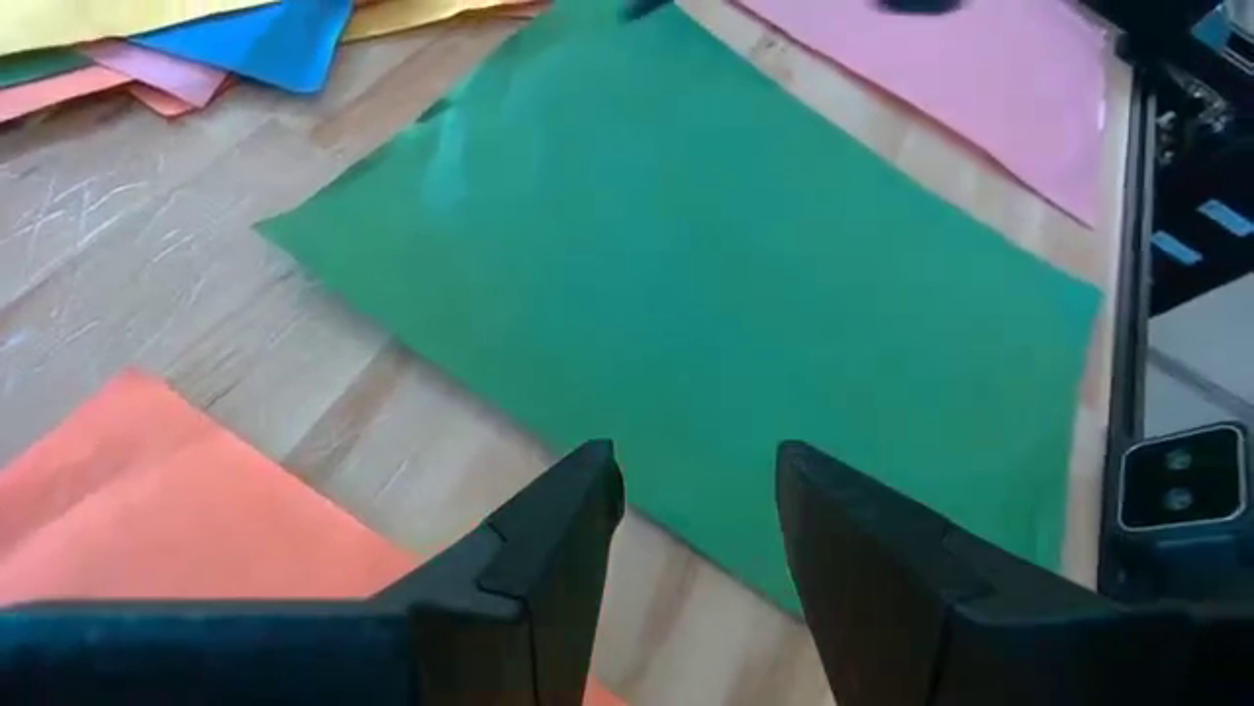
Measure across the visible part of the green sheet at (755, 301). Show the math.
Physical span ≈ 32.4 cm
Opposite edges: (441, 102), (1094, 515)
Apparent span = √((1094 − 441)² + (515 − 102)²) = 773 px
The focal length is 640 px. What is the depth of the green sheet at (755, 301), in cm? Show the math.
Depth = focal length × physical span / apparent span = 640 × 32.4 / 773 = 26.8 cm
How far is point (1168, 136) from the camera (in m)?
0.542
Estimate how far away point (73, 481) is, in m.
0.165
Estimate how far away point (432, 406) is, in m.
0.203
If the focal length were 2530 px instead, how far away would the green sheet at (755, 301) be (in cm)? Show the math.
Depth = focal length × physical span / apparent span = 2530 × 32.4 / 773 = 106.0 cm
